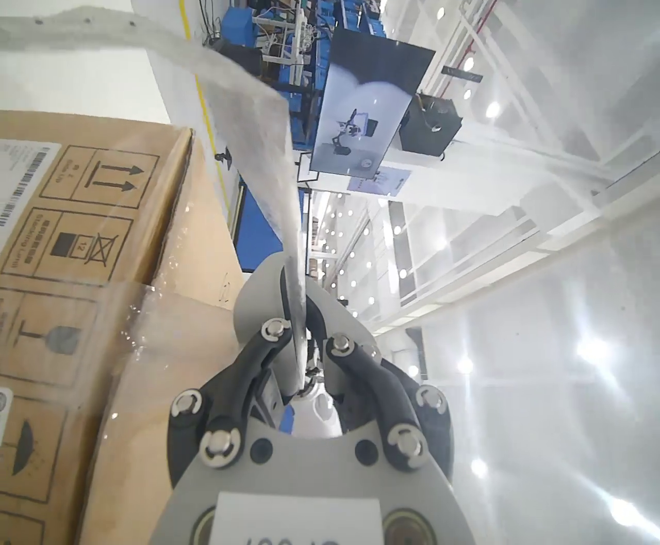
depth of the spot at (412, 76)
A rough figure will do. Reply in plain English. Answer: About 2.0 m.
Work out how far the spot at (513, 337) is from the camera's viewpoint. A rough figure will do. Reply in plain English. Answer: Around 4.0 m.
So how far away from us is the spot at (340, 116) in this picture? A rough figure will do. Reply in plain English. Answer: Depth: 2.4 m.
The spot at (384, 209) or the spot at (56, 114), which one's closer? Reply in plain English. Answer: The closer one is the spot at (56, 114).
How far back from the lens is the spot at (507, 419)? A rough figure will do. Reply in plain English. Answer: It's about 3.7 m away.
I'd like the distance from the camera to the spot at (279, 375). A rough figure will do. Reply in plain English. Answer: The spot at (279, 375) sits about 0.1 m away.
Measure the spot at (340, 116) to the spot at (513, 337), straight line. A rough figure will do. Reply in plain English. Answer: Roughly 4.3 m in a straight line.
